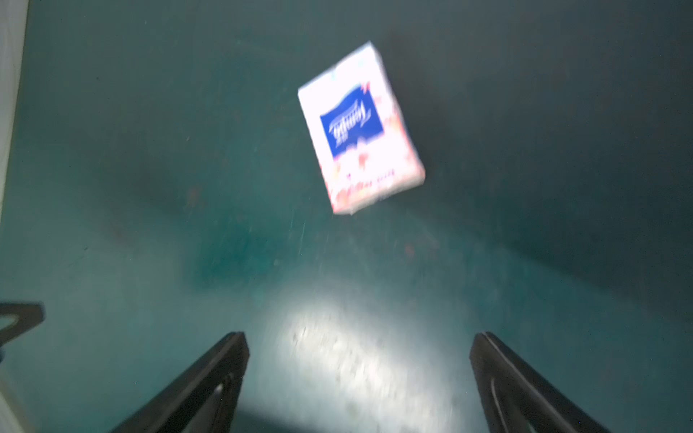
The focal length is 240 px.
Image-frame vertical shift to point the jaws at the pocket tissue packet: Up
